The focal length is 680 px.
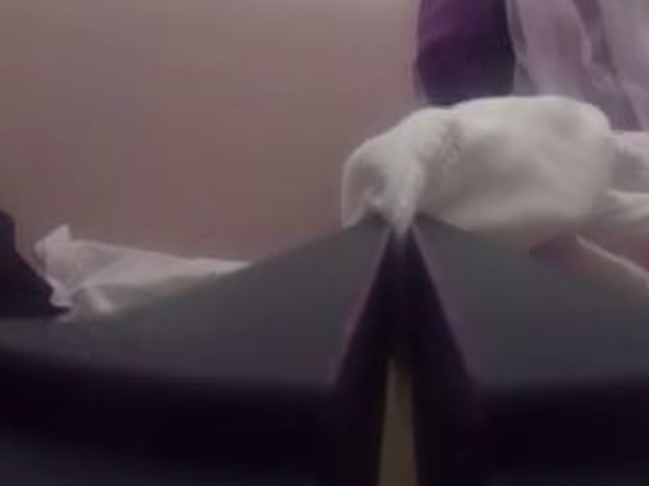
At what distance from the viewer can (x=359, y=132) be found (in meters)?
0.519

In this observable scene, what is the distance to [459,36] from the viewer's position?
37.7 cm

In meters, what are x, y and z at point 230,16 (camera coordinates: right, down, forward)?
(-0.086, -0.196, 0.568)

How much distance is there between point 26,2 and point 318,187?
1.196ft

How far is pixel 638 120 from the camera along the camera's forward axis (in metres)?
0.282

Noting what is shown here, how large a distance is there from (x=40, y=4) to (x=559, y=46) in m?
0.518

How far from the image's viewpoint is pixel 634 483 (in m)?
0.039

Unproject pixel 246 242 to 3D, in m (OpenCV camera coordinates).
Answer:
(-0.057, 0.000, 0.498)

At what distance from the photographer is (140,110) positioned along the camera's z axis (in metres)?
0.545

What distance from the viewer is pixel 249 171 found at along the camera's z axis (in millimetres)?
517

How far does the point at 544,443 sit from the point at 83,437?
3.1cm

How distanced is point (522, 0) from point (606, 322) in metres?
0.288

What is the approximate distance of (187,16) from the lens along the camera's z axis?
1.886 ft

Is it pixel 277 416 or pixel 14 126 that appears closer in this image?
pixel 277 416

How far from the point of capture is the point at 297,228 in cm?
49.7

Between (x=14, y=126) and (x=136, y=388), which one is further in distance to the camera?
(x=14, y=126)

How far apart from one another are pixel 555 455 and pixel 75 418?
3.2cm

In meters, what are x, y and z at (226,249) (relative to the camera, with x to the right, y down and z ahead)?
(-0.072, 0.007, 0.498)

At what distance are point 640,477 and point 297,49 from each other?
21.31 inches

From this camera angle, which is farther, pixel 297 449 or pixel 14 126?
pixel 14 126

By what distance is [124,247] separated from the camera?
1.660ft
